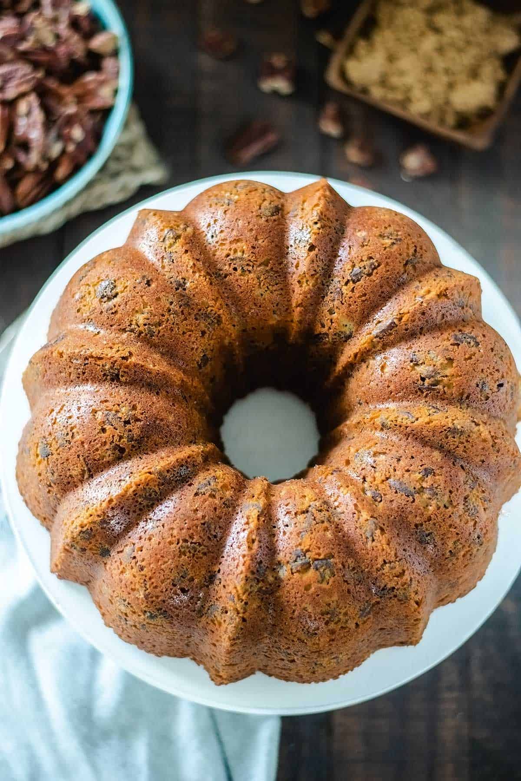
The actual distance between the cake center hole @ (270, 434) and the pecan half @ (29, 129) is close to 20.8 centimetres.
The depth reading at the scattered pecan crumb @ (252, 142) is 72.6 centimetres.
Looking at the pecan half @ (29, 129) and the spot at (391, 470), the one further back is the pecan half @ (29, 129).
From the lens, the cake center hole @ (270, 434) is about 63.5 centimetres away.
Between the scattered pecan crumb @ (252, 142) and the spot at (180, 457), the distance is 24.5 centimetres.
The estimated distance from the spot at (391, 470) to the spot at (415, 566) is 4.4 centimetres.
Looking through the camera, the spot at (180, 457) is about 55.5 centimetres away.
